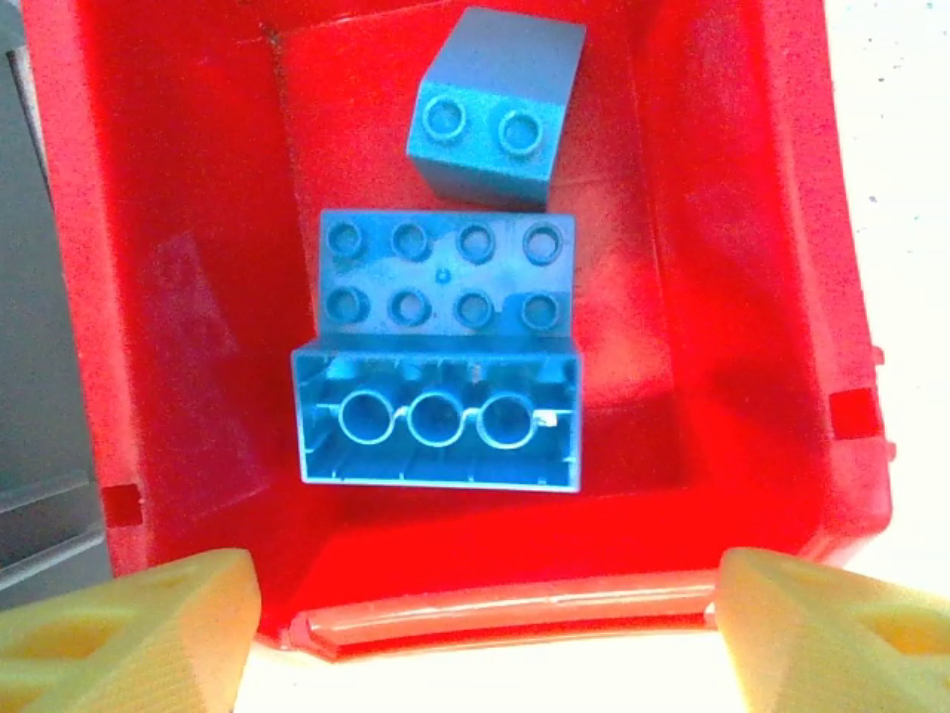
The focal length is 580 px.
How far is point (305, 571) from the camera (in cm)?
13.7
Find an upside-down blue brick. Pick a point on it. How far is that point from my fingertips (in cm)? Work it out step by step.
Where the fingertips would meet: at (485, 578), depth ~ 9.3 cm
Upside-down blue brick: at (437, 418), depth ~ 13.2 cm
Forward = object depth - fingertip depth = 13.2 - 9.3 = 3.9 cm
Right of the fingertips ~ -1.0 cm
Down from the fingertips ~ -2.2 cm
Straight-line distance = sqrt(forward**2 + right**2 + down**2) = sqrt(3.9**2 + (-1.0)**2 + (-2.2)**2) = 4.6 cm
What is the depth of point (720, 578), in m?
0.092
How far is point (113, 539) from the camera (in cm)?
9.3
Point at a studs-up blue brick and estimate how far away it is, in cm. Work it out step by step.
Location: (446, 269)
Edges: (299, 348), (576, 352)
Span in pixels = sqrt((576 - 299)**2 + (352 - 348)**2) = 277 px
Real span ~ 6.2 cm
Distance from the camera = focal length * real span / span in pixels = 580 * 6.2 / 277 = 13.0 cm
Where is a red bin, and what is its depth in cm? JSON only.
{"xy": [164, 223], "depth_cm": 10.4}
